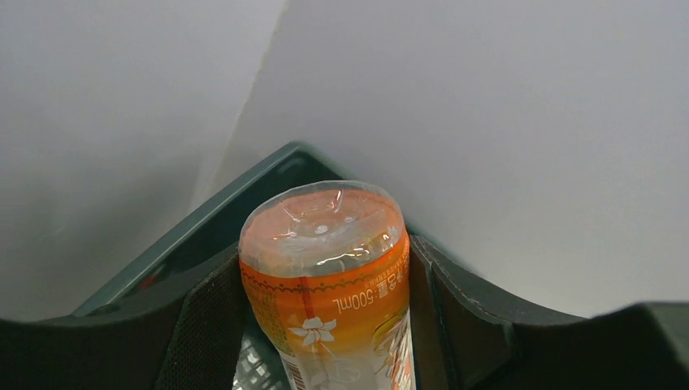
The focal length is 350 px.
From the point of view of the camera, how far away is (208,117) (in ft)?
1.227

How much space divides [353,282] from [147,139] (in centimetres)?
27.5

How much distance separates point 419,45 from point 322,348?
31.5 centimetres

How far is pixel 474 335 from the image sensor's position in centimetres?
7.2

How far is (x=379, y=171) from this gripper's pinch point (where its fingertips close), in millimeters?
283

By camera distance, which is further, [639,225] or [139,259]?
[639,225]

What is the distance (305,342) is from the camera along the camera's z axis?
0.373ft

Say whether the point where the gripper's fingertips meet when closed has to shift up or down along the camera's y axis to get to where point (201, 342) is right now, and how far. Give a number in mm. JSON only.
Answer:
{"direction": "down", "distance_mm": 18}

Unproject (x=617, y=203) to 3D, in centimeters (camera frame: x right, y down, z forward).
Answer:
(27.5, 0.4, 35.4)

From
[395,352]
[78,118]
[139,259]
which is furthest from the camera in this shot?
[78,118]

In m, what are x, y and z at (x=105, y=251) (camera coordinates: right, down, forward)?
(-0.243, 0.052, 0.350)

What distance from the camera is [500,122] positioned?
355 millimetres

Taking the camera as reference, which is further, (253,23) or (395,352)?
(253,23)

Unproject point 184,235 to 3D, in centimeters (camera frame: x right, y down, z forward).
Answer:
(-10.5, 2.3, 22.4)

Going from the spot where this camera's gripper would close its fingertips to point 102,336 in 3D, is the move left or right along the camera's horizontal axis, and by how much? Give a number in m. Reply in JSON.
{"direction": "left", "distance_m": 0.030}

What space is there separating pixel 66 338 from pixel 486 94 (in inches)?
14.49

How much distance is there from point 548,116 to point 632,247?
17.4cm

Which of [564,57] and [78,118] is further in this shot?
[564,57]

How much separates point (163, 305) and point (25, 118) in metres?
0.197

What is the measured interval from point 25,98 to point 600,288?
0.543m

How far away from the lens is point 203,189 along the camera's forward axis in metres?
0.476

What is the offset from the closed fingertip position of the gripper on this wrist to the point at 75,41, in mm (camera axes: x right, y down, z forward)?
(-147, -109, 49)

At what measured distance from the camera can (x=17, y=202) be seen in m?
0.222

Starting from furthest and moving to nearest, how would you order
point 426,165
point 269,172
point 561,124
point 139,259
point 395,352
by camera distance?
point 426,165 > point 561,124 > point 269,172 > point 139,259 > point 395,352

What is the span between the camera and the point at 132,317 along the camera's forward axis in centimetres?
6.6

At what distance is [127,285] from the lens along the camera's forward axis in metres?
0.189

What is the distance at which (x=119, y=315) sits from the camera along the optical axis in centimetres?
6.8
